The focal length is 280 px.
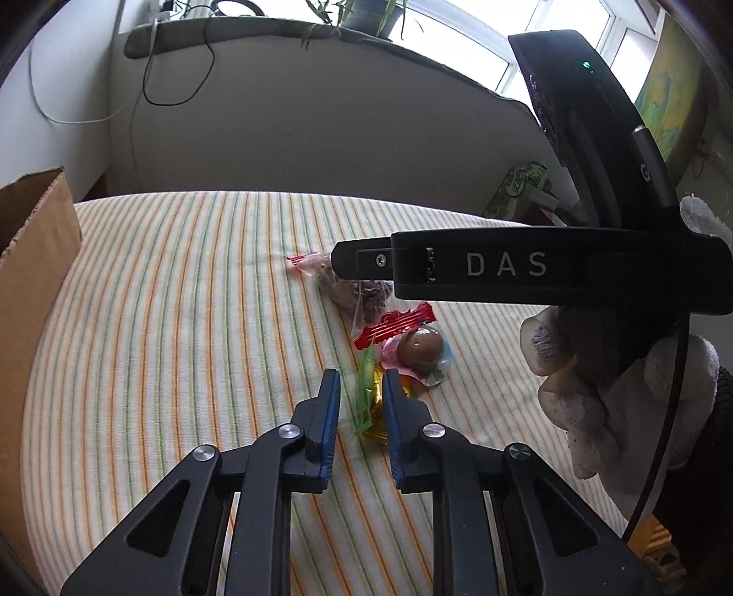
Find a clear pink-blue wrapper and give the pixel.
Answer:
(418, 350)

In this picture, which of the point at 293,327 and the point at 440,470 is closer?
the point at 440,470

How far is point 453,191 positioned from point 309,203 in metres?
0.666

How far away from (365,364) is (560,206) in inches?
46.71

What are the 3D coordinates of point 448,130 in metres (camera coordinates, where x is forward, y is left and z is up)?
(0.591, -0.221, 0.439)

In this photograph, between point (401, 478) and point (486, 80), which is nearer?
point (401, 478)

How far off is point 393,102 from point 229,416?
2.123 ft

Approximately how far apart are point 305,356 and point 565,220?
3.594 feet

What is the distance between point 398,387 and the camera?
0.107 meters

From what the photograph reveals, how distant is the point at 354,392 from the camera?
0.140 m

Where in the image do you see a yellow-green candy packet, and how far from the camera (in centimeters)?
(371, 404), 12.3 centimeters

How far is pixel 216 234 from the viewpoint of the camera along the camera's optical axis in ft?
0.581

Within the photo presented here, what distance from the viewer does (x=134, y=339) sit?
0.114 meters

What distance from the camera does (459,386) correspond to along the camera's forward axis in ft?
0.531

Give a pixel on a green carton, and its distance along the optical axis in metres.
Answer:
(517,188), 0.732 metres

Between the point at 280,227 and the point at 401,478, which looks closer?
the point at 401,478

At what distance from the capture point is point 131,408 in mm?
93

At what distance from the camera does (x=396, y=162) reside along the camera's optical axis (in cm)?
63.6

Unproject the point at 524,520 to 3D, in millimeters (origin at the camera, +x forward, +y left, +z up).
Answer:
(42, -37, -49)

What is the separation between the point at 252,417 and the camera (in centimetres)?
11.5
